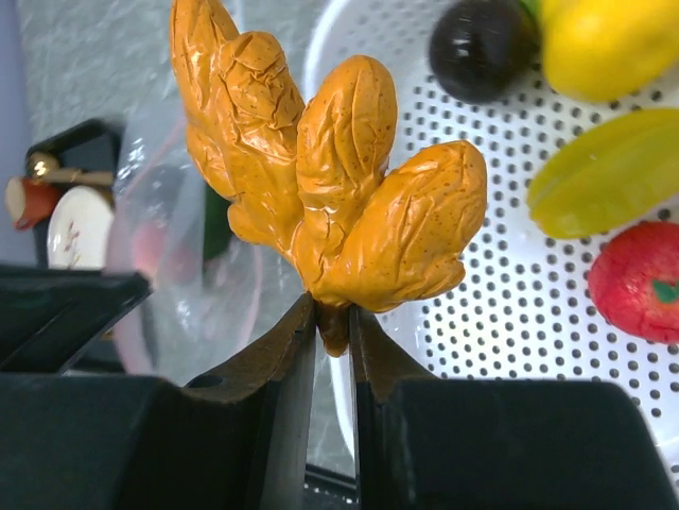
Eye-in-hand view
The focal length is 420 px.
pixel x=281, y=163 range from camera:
0.124m.
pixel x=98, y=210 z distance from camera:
0.569m.
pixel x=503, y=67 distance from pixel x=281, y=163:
0.187m.
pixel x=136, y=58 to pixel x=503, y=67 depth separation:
0.264m.
